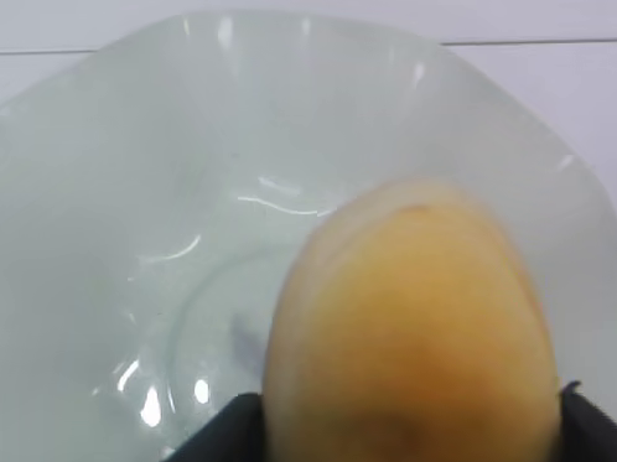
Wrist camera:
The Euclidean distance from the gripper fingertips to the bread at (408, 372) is 27 mm.
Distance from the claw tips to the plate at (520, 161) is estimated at 121 mm.
